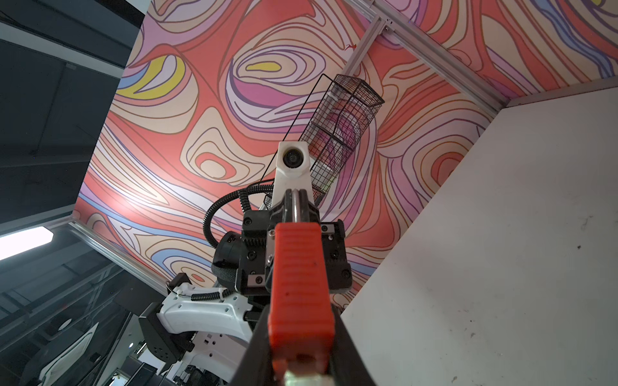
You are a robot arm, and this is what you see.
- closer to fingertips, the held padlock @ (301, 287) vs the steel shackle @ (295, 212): held padlock
